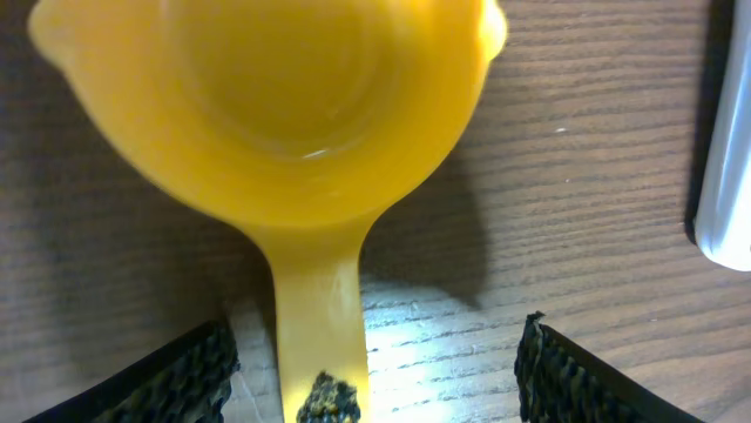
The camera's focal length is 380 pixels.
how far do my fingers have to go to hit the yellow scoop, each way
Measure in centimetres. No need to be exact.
Left 2 cm / up 6 cm / forward 2 cm.

